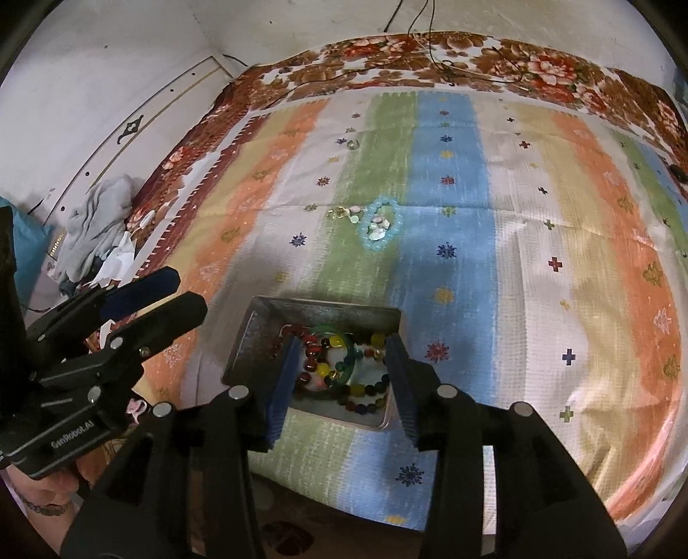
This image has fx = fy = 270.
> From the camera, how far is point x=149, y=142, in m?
About 0.687 m.
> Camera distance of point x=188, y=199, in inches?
The depth is 20.2 in.
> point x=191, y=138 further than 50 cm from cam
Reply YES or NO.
YES
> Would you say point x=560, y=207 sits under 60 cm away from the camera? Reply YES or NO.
YES
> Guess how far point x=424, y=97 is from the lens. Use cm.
Point x=424, y=97 sits about 48.1 cm away.
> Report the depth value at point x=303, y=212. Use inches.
14.7 in.
